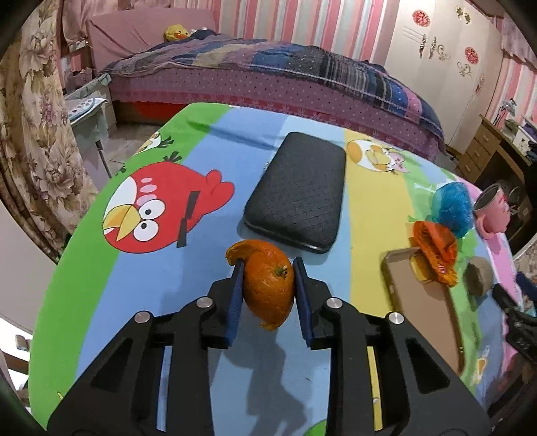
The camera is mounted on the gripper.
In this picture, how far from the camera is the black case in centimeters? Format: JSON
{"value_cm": 17.5}
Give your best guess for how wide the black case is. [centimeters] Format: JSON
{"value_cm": 7.8}
